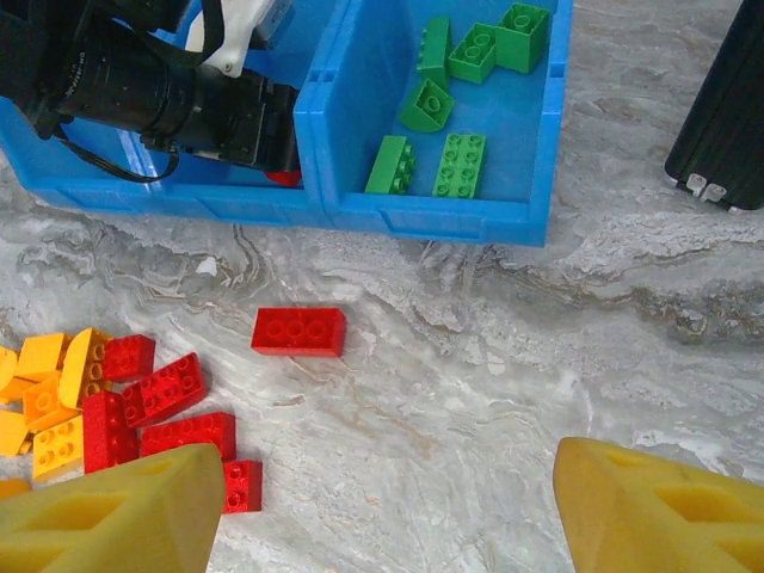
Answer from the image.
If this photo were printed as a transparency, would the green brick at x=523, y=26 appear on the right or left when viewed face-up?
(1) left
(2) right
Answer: (2) right
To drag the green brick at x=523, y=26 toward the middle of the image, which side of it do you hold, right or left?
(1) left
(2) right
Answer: (1) left
